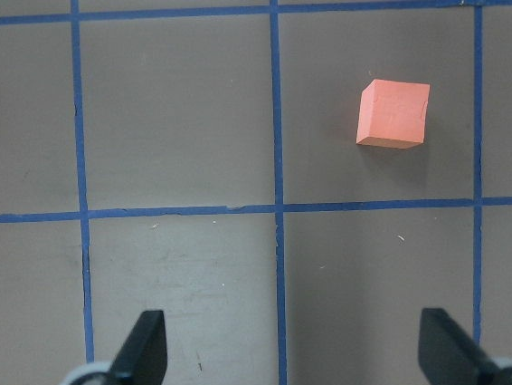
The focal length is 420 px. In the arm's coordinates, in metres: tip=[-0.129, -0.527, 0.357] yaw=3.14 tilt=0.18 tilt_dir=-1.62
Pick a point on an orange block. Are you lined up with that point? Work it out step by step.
Orange block: at (393, 106)
Where the gripper would land: (275, 239)
Error right in the picture ≈ 0.126 m
Error up in the picture ≈ 0.145 m
Picture right, in the arm's axes = (cos(yaw), sin(yaw)) = (cos(3.14), sin(3.14)) = (-1.000, 0.002)
Picture up, in the arm's axes = (-sin(yaw), cos(yaw)) = (-0.002, -1.000)
Move = error right × picture right + error up × picture up = 0.126 × (-1.000, 0.002) + 0.145 × (-0.002, -1.000) = (-0.126, -0.145) m
Target = tip + move = (-0.129, -0.527) + (-0.126, -0.145) = (-0.255, -0.672) m
Length of the move = √((-0.126)² + (-0.145)²) = 0.192 m
Lined up (within 0.02 m)? 0.192 ≥ 0.02, so no
